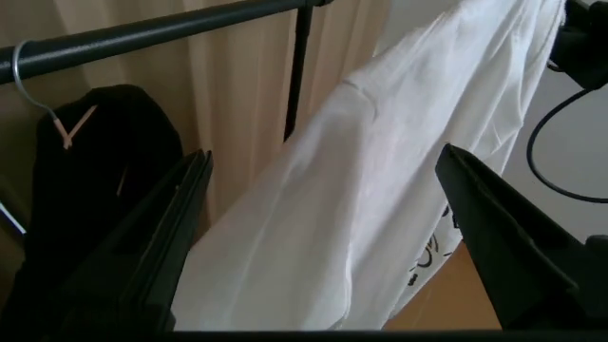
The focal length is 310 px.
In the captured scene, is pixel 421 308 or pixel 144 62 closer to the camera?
pixel 144 62

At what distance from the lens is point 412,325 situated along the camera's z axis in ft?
4.139

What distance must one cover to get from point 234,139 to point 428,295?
1.106 metres

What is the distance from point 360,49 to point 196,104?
663mm

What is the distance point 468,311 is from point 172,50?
1.465 m

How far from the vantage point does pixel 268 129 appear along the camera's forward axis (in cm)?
102.5

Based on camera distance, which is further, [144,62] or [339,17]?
[339,17]

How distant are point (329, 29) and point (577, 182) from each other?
103.3 cm

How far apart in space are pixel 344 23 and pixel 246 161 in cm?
54.9

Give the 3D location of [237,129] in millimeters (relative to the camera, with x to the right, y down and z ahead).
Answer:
(-194, -130, 927)

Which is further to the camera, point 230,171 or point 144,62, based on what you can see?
point 230,171

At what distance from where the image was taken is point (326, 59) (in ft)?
3.330

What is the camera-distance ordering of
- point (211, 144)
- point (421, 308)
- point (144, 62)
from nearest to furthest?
1. point (144, 62)
2. point (211, 144)
3. point (421, 308)

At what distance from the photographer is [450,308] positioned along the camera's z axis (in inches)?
52.12

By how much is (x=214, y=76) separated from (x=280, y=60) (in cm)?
21.8

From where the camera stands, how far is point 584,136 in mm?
1014

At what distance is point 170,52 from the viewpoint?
2.137ft

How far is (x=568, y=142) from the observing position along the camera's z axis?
41.57 inches

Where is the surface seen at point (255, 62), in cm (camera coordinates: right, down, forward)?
(-12.7, -29.8, 82.4)

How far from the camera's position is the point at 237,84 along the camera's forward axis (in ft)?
2.704

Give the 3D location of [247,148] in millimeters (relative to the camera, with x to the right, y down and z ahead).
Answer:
(-180, -79, 1006)

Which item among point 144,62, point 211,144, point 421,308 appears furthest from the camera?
point 421,308

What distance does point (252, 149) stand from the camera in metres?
1.029
